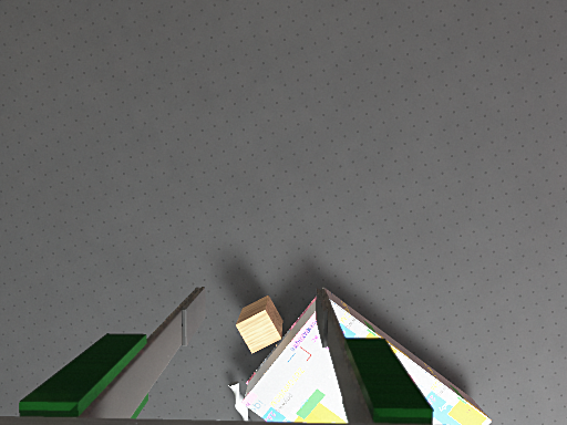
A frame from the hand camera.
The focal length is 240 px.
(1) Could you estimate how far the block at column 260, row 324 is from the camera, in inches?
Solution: 9.2 in
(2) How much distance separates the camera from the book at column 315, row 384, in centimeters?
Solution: 24.6 cm
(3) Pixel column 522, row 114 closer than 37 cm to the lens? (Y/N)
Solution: Y
